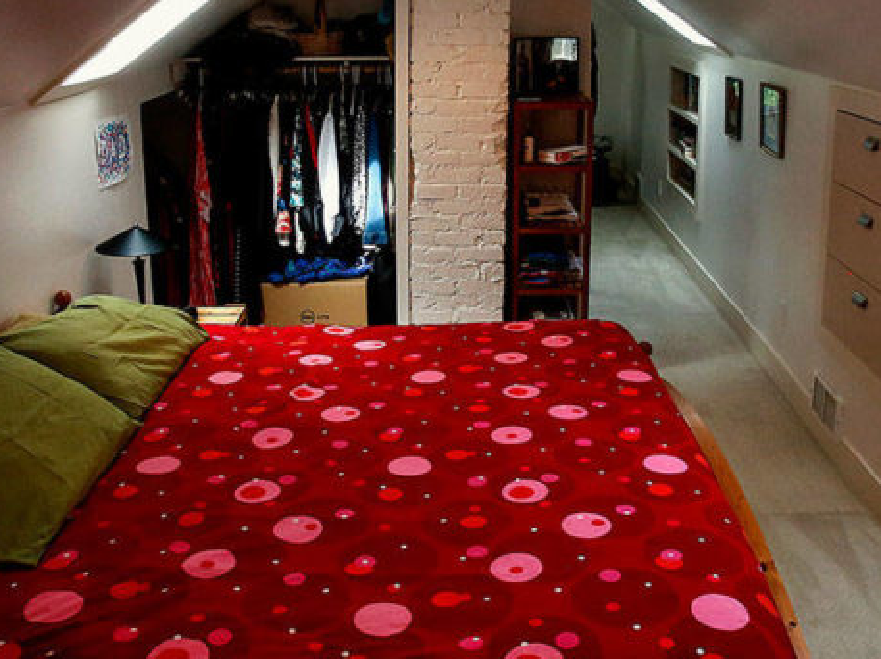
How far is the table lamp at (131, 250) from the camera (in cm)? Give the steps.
Opposite edges: (99, 243), (151, 301)
True size ≈ 32.0 cm
Size in pixels = √((151 - 99)² + (301 - 243)²) = 78 px
Focal length ≈ 1000 px
Depth = focal length · true size / size in pixels = 1000 · 32.0 / 78 = 410.3 cm
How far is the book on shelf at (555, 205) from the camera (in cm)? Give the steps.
Opposite edges: (522, 208), (579, 210)
True size ≈ 28.4 cm
Size in pixels = √((579 - 522)² + (210 - 208)²) = 57 px
Depth = focal length · true size / size in pixels = 1000 · 28.4 / 57 = 498.2 cm
